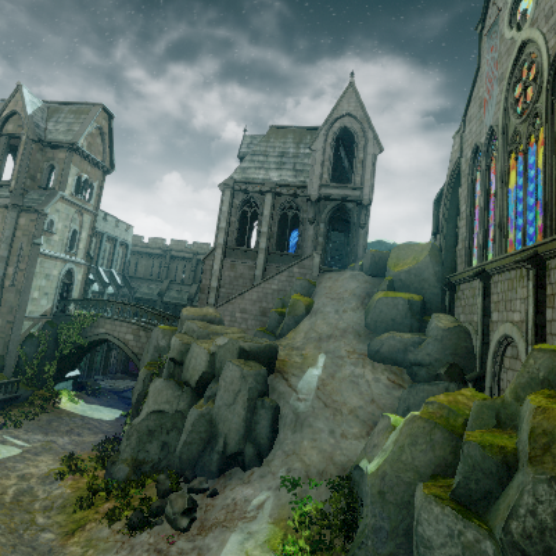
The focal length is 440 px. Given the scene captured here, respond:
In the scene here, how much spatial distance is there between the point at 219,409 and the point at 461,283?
1452cm

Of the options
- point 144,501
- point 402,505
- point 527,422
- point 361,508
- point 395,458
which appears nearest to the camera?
point 527,422

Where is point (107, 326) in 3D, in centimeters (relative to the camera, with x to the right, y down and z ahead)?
(-1271, 350, 3203)

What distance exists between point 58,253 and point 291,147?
20.7 metres

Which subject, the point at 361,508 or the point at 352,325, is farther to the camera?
the point at 352,325

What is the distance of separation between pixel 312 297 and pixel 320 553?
1669 centimetres

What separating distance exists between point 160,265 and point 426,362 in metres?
39.4

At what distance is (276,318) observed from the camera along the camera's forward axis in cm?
2835

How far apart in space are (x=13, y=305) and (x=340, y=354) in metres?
22.5

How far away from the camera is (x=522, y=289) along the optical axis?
17.7 m

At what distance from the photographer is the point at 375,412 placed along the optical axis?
19848 mm

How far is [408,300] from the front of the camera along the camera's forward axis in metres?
24.9

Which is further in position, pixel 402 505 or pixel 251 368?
pixel 251 368

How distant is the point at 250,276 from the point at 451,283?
14223mm

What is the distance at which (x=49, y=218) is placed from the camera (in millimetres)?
30318

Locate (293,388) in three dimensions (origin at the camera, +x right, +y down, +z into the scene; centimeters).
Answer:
(49, 461, 2002)

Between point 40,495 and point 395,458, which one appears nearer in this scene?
point 395,458

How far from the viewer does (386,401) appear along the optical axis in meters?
20.4

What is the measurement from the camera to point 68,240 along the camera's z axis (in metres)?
33.4

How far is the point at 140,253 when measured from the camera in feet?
180

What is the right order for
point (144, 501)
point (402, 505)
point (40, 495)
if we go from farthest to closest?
point (40, 495), point (144, 501), point (402, 505)

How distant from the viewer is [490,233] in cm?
2284

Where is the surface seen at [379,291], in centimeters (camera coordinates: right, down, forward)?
(550, 59, 2641)
